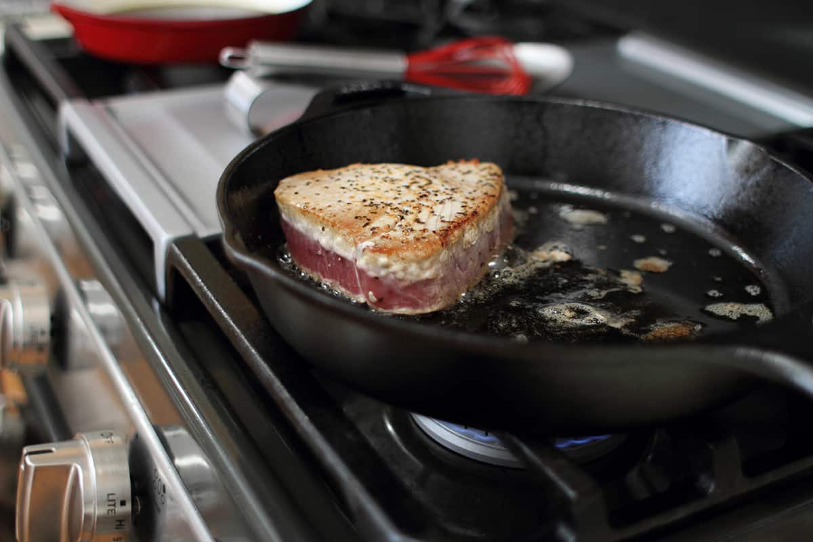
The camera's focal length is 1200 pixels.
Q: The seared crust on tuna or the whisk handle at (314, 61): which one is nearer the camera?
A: seared crust on tuna
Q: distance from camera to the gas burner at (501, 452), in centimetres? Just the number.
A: 52
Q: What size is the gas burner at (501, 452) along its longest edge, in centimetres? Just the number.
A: 9
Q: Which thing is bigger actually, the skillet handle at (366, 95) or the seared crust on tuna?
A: seared crust on tuna
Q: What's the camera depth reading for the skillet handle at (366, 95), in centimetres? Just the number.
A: 72
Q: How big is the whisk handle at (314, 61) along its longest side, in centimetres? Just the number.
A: 12
